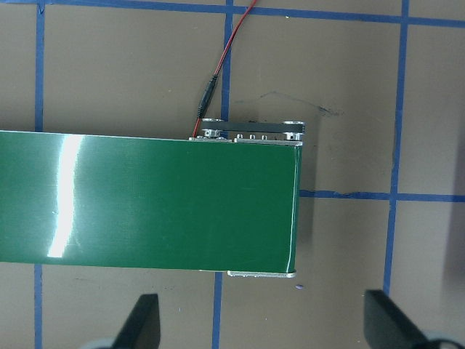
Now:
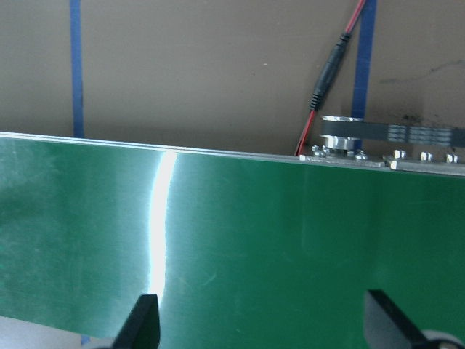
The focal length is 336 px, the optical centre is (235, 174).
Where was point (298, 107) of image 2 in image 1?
[190, 116]
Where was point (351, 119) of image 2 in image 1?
[217, 120]
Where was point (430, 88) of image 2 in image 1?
[261, 106]
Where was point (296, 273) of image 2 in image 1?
[190, 204]
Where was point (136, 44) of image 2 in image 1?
[84, 75]
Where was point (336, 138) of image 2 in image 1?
[210, 130]
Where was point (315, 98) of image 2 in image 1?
[199, 110]
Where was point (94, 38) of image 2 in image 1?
[53, 70]
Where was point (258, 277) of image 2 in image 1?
[168, 209]
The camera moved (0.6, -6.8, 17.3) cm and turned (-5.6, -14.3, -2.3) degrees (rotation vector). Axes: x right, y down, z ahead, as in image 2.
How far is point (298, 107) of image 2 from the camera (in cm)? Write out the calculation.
Match in image 1: (190, 116)
Lens distortion: small
Corrected for the turn = (190, 116) rotated by (5.6, 14.3, 2.3) degrees = (277, 81)
Parallax in y = 81 - 107 = -26 px
Pixels from centre = 81 - 174 = -93 px
Depth = (focal length * move down - pixels from centre * move ahead) / parallax = (336 * (-6.8) - (-93) * 17.3) / (-26) = (-2284.8 - (-1608.9)) / (-26) = -675.9 / (-26) = 26.0 cm
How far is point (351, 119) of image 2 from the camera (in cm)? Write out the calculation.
Match in image 1: (217, 120)
Lens distortion: small
Corrected for the turn = (217, 120) rotated by (5.6, 14.3, 2.3) degrees = (305, 85)
Parallax in x = 305 - 351 = -46 px
Pixels from centre = 305 - 235 = 70 px
Depth = (focal length * move right - pixels from centre * move ahead) / parallax = (336 * 0.6 - 70 * 17.3) / (-46) = (201.6 - 1211) / (-46) = -1009.4 / (-46) = 21.9 cm
